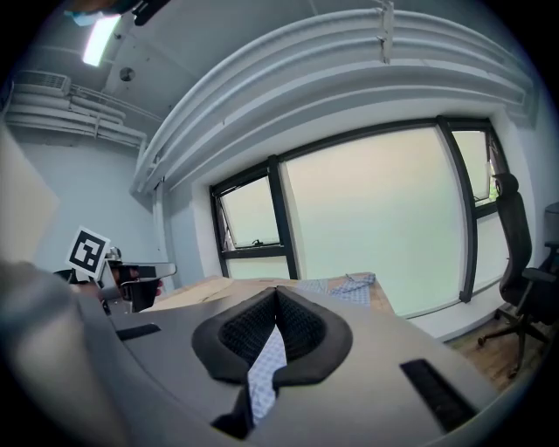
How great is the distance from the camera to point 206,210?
1.492m

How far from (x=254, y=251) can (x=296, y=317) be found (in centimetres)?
131.4

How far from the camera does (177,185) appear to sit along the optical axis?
151.9 cm

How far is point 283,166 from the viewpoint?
1233 millimetres

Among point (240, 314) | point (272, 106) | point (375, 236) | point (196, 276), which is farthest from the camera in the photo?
point (196, 276)

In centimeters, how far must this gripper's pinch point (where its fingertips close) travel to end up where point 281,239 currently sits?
106.7

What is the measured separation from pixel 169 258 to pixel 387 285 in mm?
2542

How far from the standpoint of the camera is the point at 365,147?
3.035 feet

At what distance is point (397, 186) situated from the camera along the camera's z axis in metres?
0.833

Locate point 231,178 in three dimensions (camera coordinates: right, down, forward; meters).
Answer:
(-0.523, -0.496, 1.446)

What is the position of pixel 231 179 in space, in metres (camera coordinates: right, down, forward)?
(-0.536, -0.488, 1.453)

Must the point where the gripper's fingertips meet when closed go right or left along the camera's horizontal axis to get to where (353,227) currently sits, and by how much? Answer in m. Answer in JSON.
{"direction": "right", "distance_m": 0.636}

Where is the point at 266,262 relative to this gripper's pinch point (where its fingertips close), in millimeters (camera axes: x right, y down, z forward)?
(-99, 365, 1205)

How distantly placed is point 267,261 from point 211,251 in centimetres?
69.5

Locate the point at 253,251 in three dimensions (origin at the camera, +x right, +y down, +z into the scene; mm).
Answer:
(-246, 320, 1354)

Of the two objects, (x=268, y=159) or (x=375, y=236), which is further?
(x=268, y=159)

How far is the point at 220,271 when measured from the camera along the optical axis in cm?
149.2

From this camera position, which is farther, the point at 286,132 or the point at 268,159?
the point at 268,159

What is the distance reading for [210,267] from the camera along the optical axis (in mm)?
1379

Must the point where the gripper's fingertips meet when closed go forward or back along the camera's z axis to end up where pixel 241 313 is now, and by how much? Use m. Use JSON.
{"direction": "back", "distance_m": 0.037}

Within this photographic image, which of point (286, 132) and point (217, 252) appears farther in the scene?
point (217, 252)

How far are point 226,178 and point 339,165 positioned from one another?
4.018 ft

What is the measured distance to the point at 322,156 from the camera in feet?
3.576

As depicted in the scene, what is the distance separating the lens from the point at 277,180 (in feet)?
3.851

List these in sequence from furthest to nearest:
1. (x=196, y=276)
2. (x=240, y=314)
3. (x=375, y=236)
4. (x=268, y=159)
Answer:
1. (x=196, y=276)
2. (x=268, y=159)
3. (x=375, y=236)
4. (x=240, y=314)

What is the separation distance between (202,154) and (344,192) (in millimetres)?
1446

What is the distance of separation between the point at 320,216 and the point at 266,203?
1.871 ft
